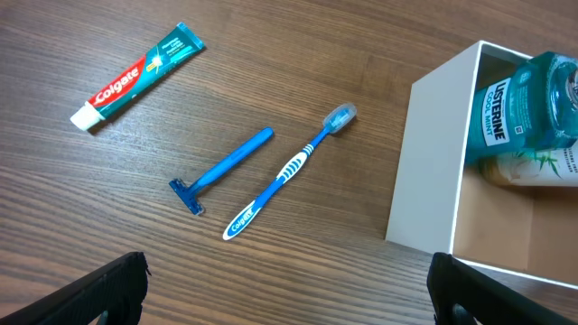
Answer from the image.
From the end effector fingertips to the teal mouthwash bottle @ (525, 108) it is 21.7cm.
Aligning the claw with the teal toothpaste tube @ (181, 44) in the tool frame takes 10.9cm left and 5.0cm up.
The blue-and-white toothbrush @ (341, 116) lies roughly 23.1cm from the fingertips.
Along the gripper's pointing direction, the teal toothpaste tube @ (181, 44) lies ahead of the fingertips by 24.8cm.
